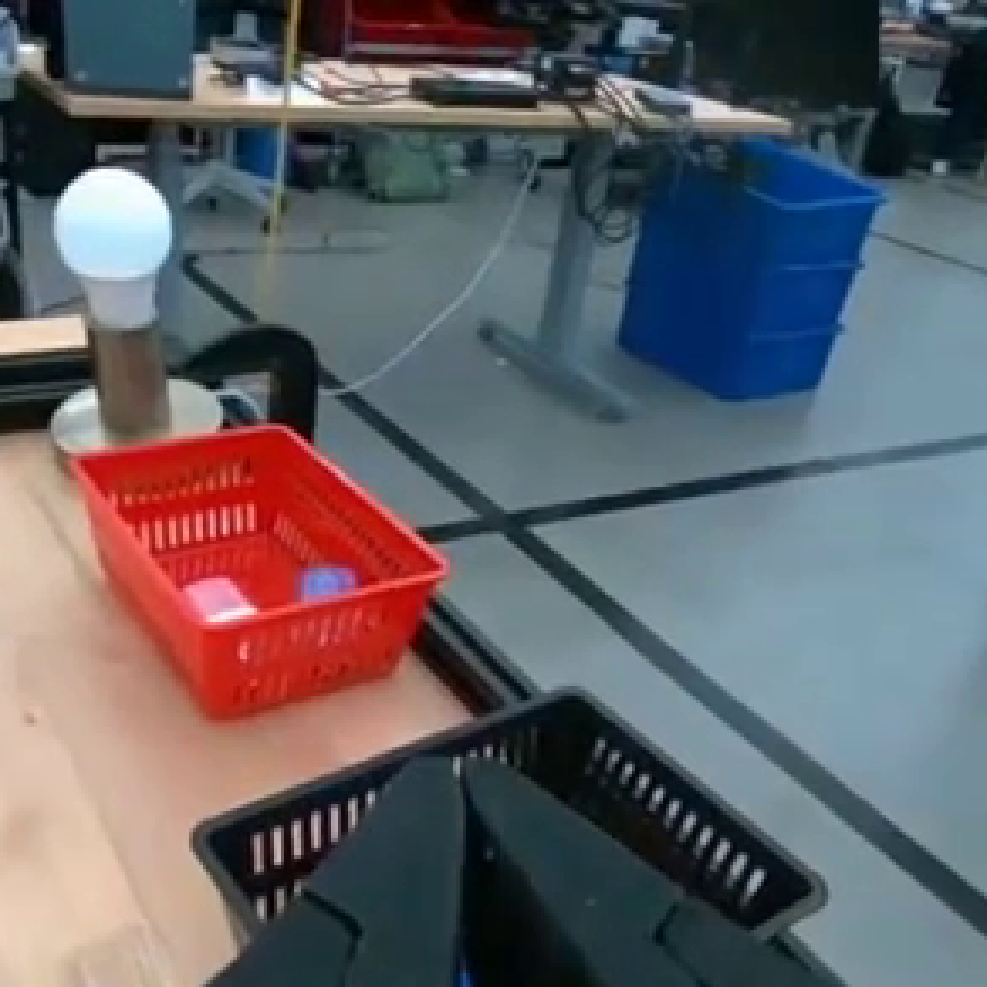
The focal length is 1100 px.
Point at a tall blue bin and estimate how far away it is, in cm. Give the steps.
Location: (758, 221)
Edges: (703, 388), (781, 147)
Size in the image = √((781 - 703)² + (388 - 147)²) = 253 px
True size ≈ 67.2 cm
Depth = focal length · true size / size in the image = 1100 · 67.2 / 253 = 292.2 cm
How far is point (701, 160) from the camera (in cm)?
288.2
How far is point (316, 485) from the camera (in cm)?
52.4
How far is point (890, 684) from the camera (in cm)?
200.5
